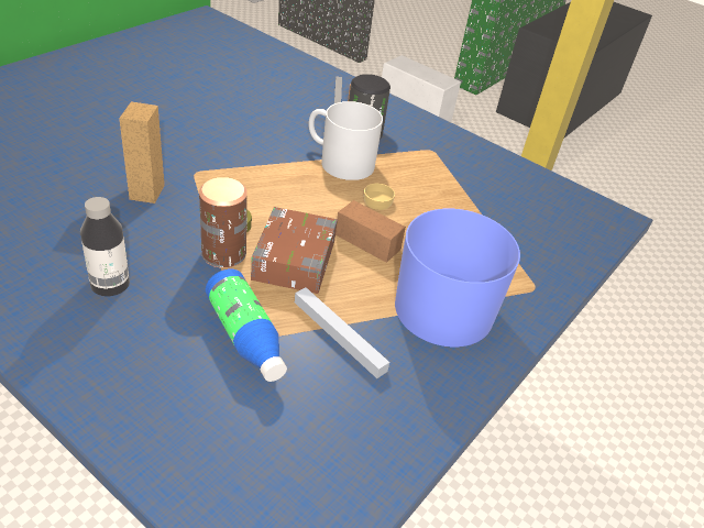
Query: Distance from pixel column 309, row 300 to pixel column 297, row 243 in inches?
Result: 3.8
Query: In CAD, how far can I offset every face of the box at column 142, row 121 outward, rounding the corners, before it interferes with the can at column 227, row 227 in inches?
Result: 5.3
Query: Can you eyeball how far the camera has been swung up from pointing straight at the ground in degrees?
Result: 49
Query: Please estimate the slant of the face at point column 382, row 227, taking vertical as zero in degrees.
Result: 89
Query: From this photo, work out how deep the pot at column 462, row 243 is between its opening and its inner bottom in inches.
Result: 4.7
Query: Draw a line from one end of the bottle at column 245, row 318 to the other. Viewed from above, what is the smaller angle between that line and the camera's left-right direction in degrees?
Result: 61
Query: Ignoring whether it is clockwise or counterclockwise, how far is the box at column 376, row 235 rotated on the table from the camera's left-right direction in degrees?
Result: 35
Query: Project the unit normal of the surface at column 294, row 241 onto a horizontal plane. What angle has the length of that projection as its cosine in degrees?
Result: 90
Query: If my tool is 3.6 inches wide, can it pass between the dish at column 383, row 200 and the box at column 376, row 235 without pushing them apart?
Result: no
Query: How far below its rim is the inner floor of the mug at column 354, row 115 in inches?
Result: 3.8
